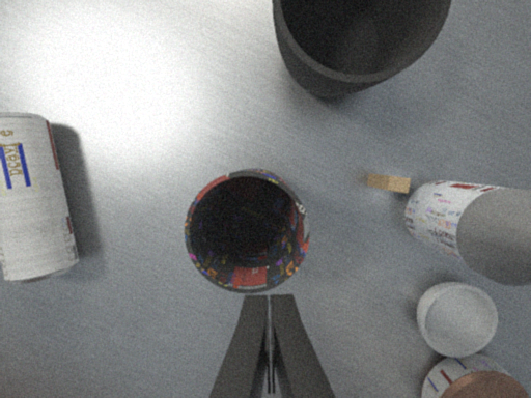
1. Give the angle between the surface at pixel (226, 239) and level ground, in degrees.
89
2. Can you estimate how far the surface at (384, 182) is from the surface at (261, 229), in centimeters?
11.4
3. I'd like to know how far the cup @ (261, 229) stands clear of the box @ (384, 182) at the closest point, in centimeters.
6.8
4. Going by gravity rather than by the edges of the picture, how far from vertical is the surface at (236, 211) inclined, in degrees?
90
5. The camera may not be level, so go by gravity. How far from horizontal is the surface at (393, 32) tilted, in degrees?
82
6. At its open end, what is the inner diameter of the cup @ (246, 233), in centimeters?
6.8
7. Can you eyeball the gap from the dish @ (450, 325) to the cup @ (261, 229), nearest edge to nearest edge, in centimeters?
13.9
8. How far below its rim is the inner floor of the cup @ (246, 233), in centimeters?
10.5
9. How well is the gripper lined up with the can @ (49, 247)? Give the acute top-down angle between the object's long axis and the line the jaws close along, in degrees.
84
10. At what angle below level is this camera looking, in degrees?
83
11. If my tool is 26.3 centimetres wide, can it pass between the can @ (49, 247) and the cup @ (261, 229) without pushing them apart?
no
